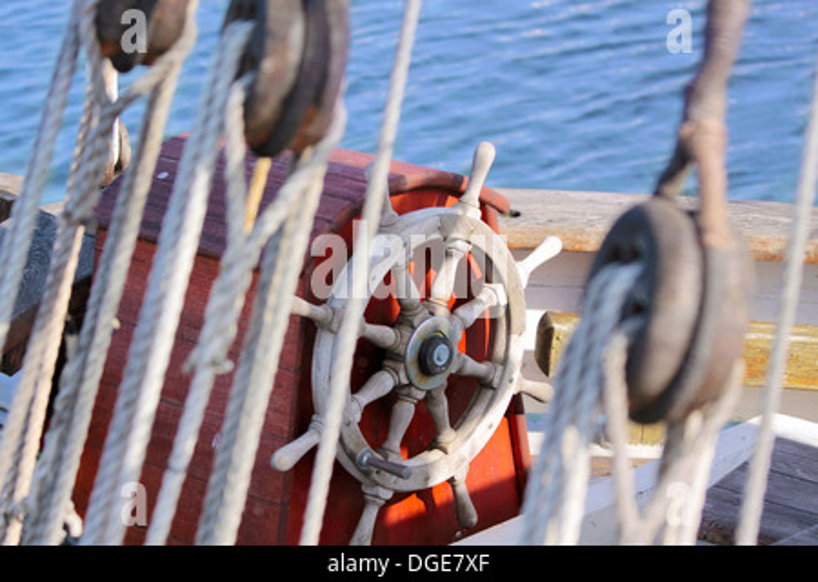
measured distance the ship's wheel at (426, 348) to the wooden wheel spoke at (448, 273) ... 0.16 m
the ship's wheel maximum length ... 0.80 m
